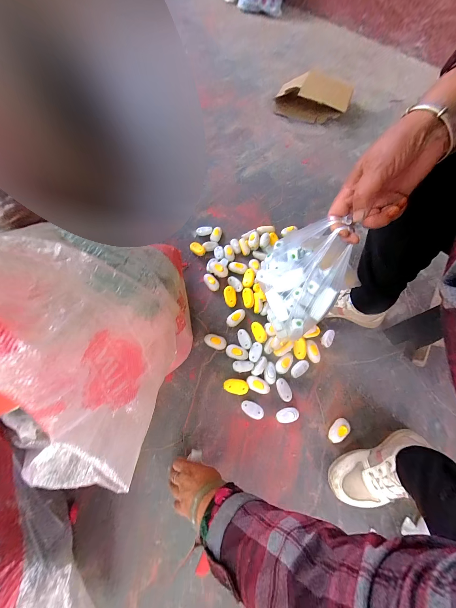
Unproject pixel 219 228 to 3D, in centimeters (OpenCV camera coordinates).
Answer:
(-3.2, -25.5, 71.3)

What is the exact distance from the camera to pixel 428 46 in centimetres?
123.0

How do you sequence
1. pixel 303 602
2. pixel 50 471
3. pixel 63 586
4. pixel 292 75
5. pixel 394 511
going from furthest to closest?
pixel 292 75 > pixel 394 511 > pixel 63 586 > pixel 50 471 > pixel 303 602

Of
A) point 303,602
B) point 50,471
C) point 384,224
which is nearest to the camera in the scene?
point 303,602

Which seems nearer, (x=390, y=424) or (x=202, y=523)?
(x=202, y=523)

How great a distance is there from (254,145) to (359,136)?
1.640 feet

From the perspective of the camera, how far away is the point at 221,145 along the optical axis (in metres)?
0.936

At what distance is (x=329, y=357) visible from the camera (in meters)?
0.583

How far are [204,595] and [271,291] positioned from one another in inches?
22.51

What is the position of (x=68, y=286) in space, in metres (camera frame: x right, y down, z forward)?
(-0.197, -0.022, 0.258)

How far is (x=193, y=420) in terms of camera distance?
506mm

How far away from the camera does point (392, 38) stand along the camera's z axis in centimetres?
125.9

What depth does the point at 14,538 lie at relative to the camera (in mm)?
290

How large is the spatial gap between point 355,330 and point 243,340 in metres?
0.331

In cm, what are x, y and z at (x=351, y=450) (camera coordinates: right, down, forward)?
(28.8, 34.0, 50.1)

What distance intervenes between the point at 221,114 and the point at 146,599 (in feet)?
5.111

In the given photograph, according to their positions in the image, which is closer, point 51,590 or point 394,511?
point 51,590

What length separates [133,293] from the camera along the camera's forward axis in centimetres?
34.7

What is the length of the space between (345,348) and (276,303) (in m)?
0.343

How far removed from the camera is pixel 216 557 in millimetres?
266

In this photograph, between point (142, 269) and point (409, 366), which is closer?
point (142, 269)

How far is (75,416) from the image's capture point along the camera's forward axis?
24.0 cm

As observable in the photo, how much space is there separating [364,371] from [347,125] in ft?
3.689
